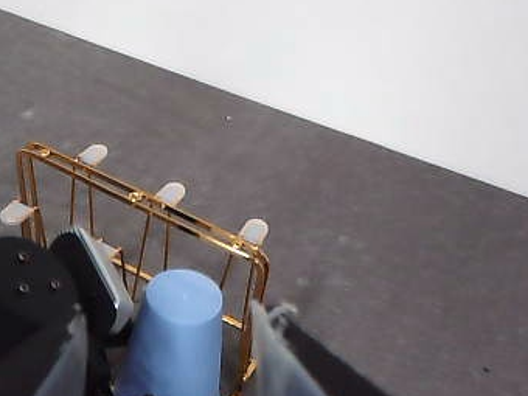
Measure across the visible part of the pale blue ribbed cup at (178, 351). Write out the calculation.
Actual size ~ 6.9 cm
Edges: (130, 336), (219, 365)
Size in the image = sqrt((219 - 130)**2 + (365 - 336)**2) = 94 px
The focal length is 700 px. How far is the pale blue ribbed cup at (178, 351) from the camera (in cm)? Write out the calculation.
Depth = focal length * actual size / size in the image = 700 * 6.9 / 94 = 51.4 cm
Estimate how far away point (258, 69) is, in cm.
92.7
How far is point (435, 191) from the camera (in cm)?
84.2
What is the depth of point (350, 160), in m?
0.872
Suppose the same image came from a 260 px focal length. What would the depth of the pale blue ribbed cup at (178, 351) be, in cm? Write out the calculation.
Depth = focal length * actual size / size in the image = 260 * 6.9 / 94 = 19.1 cm
